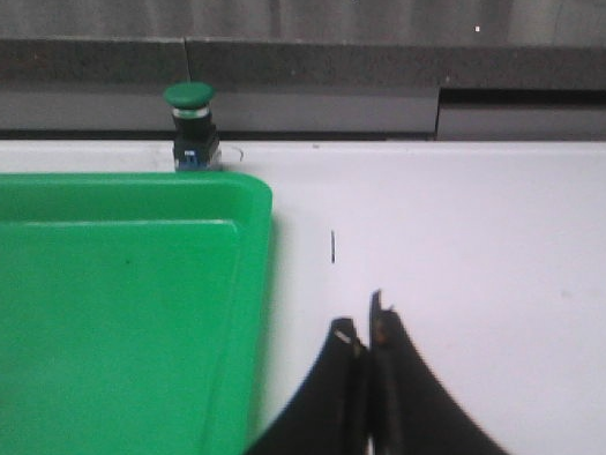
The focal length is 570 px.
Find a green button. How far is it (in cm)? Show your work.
Pixel: (184, 95)
Opposite edges: (164, 95), (212, 95)
Apparent span = 212 − 164 = 48 px
Real span ≈ 3.6 cm
Distance = focal length × real span / apparent span = 570 × 3.6 / 48 = 42.8 cm
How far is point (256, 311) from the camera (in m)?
0.305
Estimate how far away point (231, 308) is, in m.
0.307
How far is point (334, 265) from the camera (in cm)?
38.5
